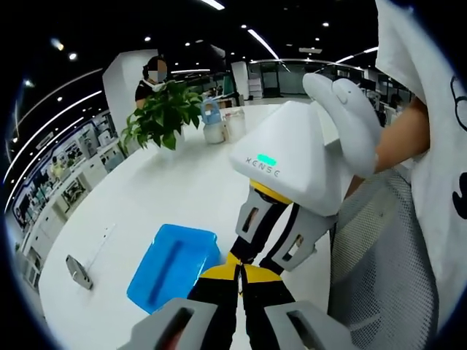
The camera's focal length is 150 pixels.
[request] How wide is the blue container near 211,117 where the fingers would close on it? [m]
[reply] 0.077 metres
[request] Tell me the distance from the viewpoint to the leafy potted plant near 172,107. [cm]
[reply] 49.7 centimetres
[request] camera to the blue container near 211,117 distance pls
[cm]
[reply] 61.7 centimetres
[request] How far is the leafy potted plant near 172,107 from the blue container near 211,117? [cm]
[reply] 18.3 centimetres
